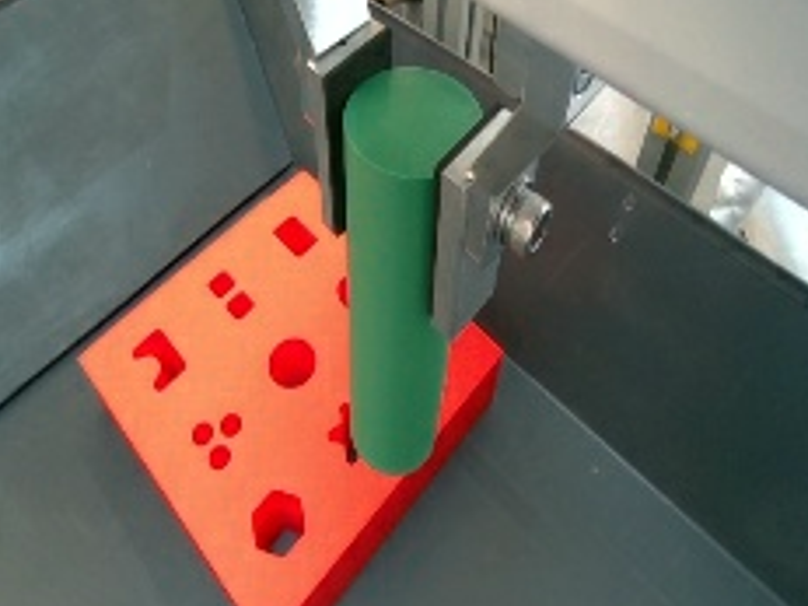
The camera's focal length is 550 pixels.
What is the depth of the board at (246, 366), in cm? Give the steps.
Actual size ~ 23.0 cm
Edges: (166, 285), (396, 516)
Size in pixels = sqrt((396 - 166)**2 + (516 - 285)**2) = 326 px
Distance from the camera = focal length * actual size / size in pixels = 550 * 23.0 / 326 = 38.8 cm
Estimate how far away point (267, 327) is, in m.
0.419
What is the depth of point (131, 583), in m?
0.382
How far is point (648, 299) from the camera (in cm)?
37.1
